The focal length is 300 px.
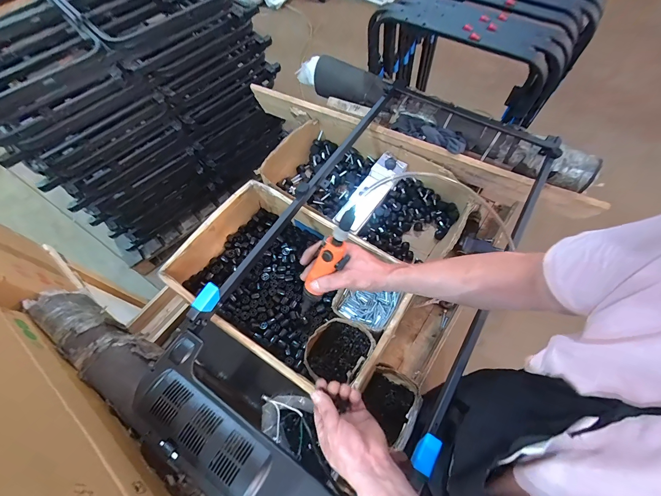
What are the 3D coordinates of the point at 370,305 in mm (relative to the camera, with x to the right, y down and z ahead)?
(105, 151, 786)

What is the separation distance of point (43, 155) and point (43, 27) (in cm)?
60.9

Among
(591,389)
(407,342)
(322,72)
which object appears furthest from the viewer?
(322,72)

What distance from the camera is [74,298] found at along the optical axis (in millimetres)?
702

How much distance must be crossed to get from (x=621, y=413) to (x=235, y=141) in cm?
178.4

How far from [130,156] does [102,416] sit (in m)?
1.038

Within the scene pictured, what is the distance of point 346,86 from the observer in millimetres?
1031

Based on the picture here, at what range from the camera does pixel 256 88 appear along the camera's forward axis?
40.33 inches

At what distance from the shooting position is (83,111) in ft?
3.396

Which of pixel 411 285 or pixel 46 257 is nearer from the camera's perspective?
pixel 411 285

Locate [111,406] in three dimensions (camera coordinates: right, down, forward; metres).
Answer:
(-0.431, 0.311, 0.587)

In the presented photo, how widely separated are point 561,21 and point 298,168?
0.828 metres

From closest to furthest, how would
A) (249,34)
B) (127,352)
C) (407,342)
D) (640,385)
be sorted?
(640,385) < (127,352) < (407,342) < (249,34)

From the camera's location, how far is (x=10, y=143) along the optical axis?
3.237 ft

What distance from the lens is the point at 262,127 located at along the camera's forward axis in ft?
5.405

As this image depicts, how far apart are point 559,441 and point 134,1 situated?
225.8cm

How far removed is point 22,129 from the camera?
0.985 metres

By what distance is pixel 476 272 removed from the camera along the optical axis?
473mm

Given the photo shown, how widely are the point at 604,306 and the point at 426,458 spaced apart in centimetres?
34.2

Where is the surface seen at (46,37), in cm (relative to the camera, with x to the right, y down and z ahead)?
(-116.5, -86.5, 122.6)

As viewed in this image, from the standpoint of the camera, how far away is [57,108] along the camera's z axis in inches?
38.68

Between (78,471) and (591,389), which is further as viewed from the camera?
(78,471)

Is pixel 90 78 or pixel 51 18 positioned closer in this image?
pixel 90 78
